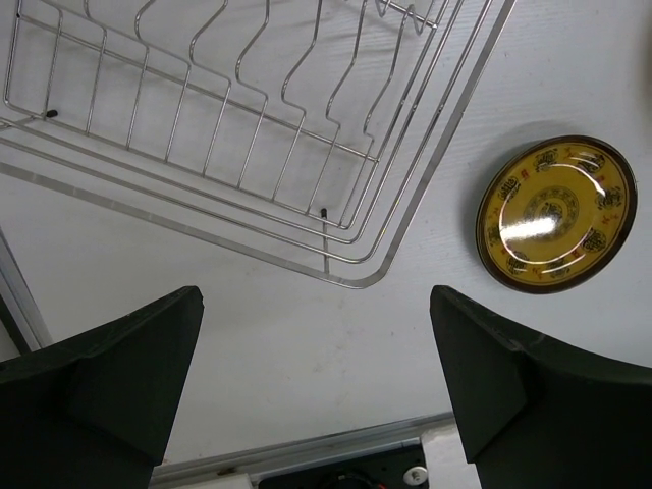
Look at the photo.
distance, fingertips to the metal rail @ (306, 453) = 381 millimetres
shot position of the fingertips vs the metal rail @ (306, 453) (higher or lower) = higher
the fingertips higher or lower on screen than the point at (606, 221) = lower
